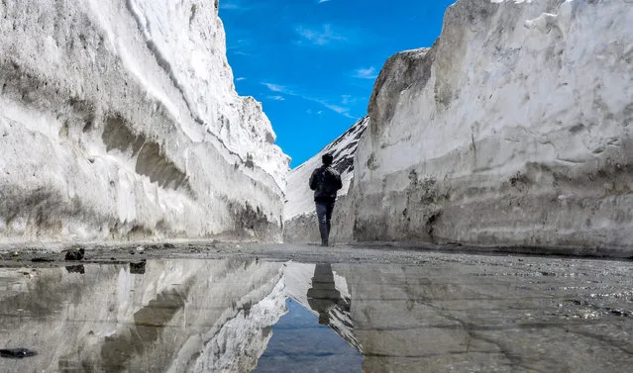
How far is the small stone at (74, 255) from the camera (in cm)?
302.8
